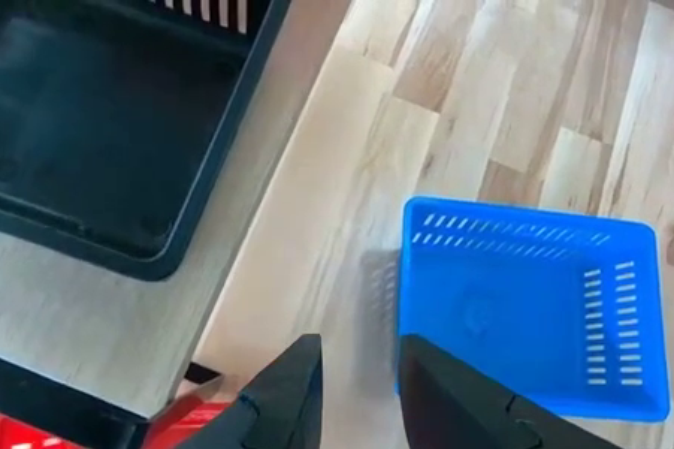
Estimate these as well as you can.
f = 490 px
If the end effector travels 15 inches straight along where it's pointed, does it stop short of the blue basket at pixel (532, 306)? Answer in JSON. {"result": false}
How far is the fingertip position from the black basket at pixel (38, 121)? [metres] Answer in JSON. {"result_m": 0.142}
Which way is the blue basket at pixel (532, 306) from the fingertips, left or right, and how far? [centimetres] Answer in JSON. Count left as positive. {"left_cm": -13.3}
